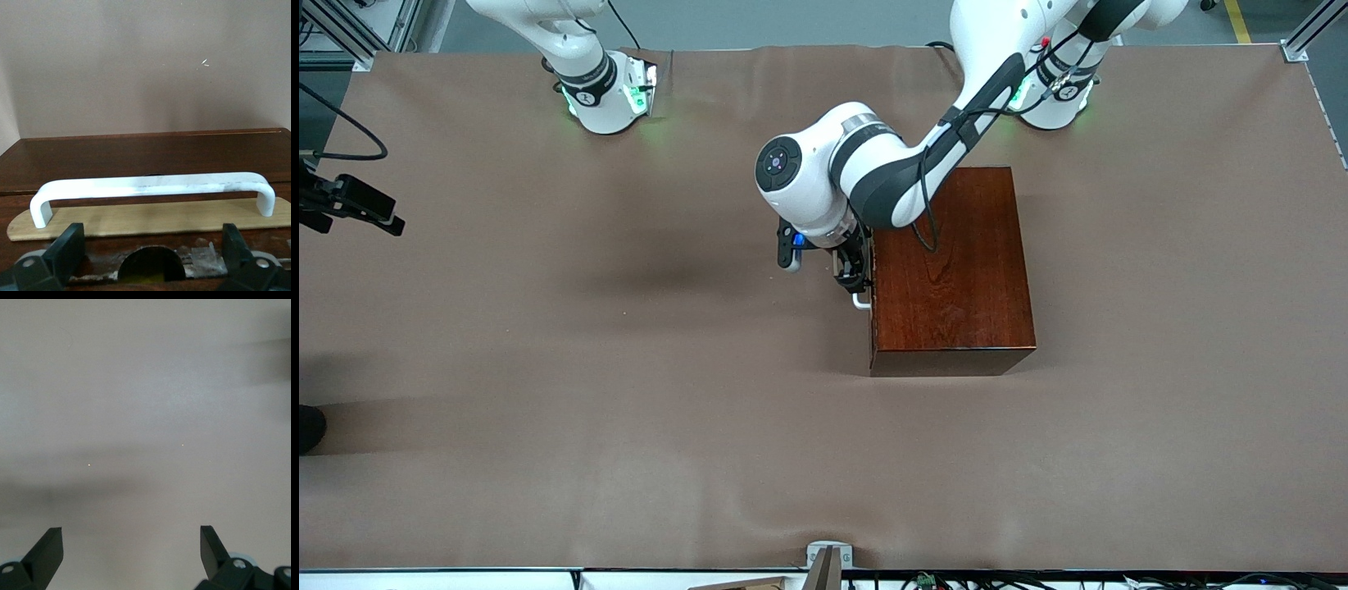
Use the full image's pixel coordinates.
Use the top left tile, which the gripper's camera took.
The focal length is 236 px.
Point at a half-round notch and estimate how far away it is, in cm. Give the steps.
Position in the image: (148, 270)
Opposite edges: (119, 267), (182, 261)
Span in the image = sqrt((182 - 119)^2 + (267 - 261)^2) = 63 px
Real span ≈ 3.7 cm
Distance = focal length * real span / span in the image = 236 * 3.7 / 63 = 13.9 cm
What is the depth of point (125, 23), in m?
0.244
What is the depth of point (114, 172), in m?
0.226
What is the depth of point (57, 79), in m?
0.269
